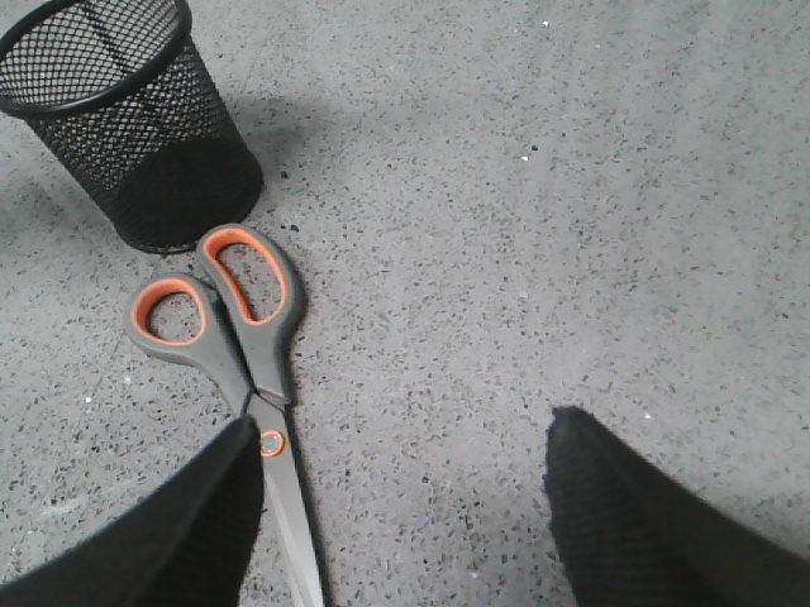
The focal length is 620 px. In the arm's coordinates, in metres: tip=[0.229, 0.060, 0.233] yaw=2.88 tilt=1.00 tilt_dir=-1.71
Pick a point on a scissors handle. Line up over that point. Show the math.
Scissors handle: pixel (266, 335)
Going straight down, the gripper lands at: (483, 586)
Error right in the image ~ -0.083 m
Error up in the image ~ 0.102 m
Image right, in the arm's axes = (cos(yaw), sin(yaw)) = (cos(2.88), sin(2.88)) = (-0.966, 0.259)
Image up, in the arm's axes = (-sin(yaw), cos(yaw)) = (-0.259, -0.966)
Move = error right * image right + error up * image up = -0.083 * (-0.966, 0.259) + 0.102 * (-0.259, -0.966) = (0.054, -0.120) m
Goal = tip + move = (0.229, 0.060) + (0.054, -0.120) = (0.283, -0.060) m
Distance to move = sqrt(0.054**2 + (-0.120)**2) = 0.132 m
Already lined up (within 0.02 m)? 0.132 >= 0.02, so no
